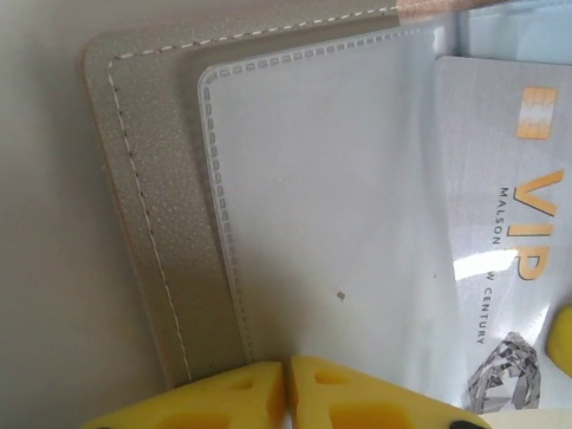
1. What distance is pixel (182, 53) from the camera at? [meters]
0.068 meters
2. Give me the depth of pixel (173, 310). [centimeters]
7.6 centimeters
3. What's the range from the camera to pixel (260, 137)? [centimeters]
7.6 centimeters
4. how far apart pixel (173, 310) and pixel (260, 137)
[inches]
1.2 inches
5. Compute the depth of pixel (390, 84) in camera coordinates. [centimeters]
8.5 centimeters
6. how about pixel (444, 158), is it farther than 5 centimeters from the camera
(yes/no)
Yes
